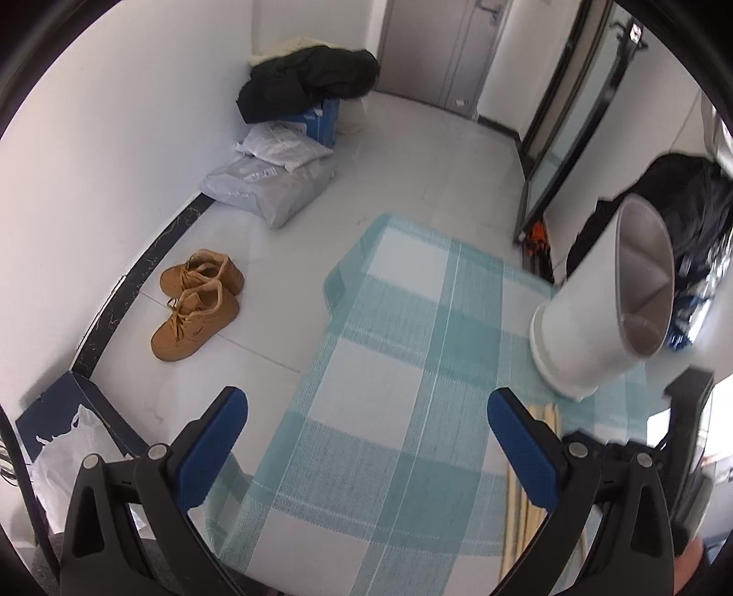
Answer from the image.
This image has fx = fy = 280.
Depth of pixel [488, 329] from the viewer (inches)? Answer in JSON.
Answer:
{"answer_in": 10.1}
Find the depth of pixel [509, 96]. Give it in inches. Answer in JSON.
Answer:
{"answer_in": 58.1}
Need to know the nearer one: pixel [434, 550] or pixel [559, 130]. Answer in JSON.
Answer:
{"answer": "pixel [434, 550]"}
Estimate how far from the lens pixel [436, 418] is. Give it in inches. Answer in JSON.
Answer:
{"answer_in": 8.2}
